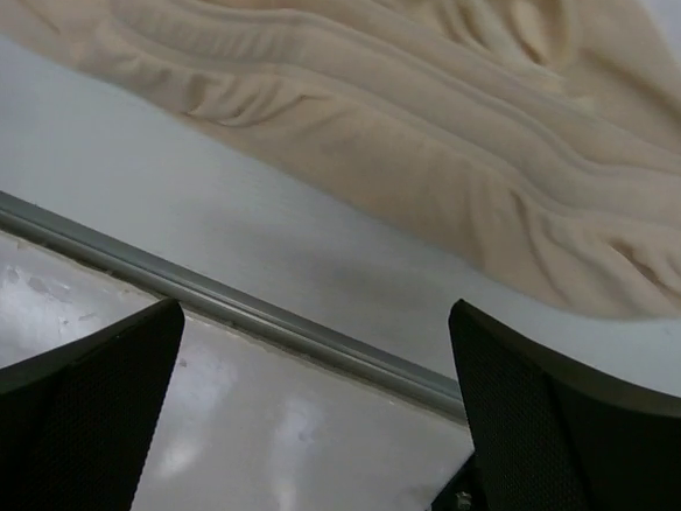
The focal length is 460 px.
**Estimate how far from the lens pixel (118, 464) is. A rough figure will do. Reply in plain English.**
Somewhere near 10 cm.

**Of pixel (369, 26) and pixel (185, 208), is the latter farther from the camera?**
yep

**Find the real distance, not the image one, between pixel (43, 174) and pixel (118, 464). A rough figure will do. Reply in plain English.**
Just about 26 cm.

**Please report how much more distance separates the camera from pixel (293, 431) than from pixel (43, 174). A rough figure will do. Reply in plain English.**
The gap is 5 cm.

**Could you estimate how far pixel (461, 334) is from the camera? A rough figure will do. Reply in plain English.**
It's 14 cm away.

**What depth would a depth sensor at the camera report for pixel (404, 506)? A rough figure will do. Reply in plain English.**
36 cm or so.

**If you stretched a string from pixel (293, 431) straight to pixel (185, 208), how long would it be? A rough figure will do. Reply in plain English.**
It's about 18 cm.

